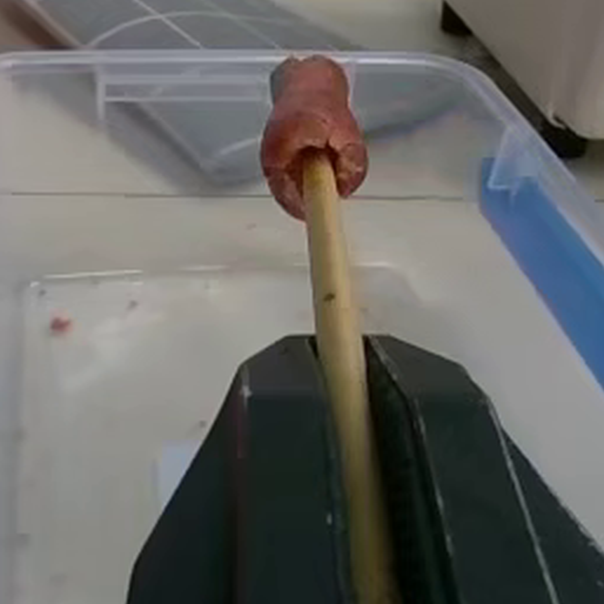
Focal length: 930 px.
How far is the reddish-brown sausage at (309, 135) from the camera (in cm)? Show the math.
Physical size: about 1.5 cm
Opposite edges: (261, 147), (359, 123)
Apparent size = sqrt((359 - 261)^2 + (147 - 123)^2) = 101 px
Depth = focal length * physical size / apparent size = 930 * 1.5 / 101 = 13.8 cm
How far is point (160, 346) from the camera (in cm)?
24.9
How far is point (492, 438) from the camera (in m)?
0.073
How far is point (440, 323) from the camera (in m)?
0.249
